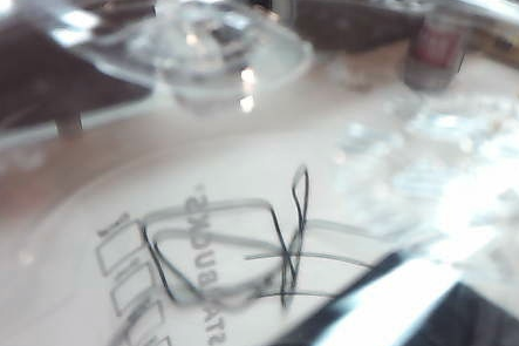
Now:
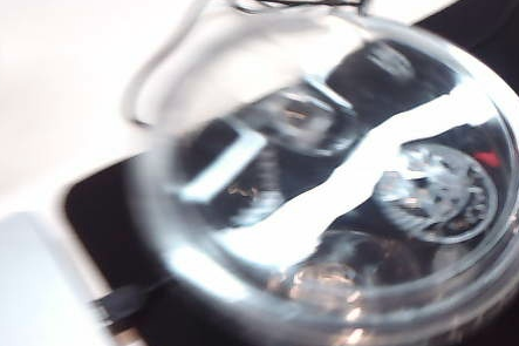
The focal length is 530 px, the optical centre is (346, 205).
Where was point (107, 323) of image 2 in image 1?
out of view
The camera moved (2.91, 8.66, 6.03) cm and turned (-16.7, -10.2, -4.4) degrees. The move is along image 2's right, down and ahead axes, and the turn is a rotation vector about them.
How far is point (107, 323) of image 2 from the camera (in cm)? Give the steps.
Match in image 1: out of view, so can't triangulate
Depth by eye ≈ 23.4 cm
